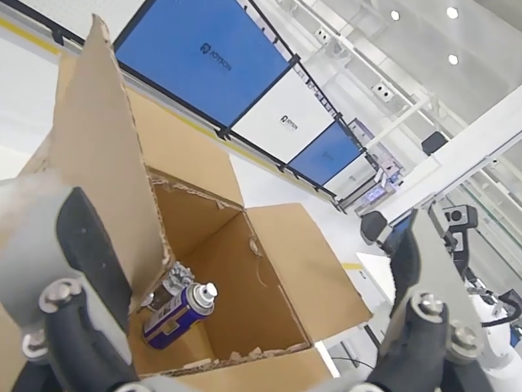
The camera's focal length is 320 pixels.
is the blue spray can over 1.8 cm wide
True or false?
true
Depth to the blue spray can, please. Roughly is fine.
37 cm
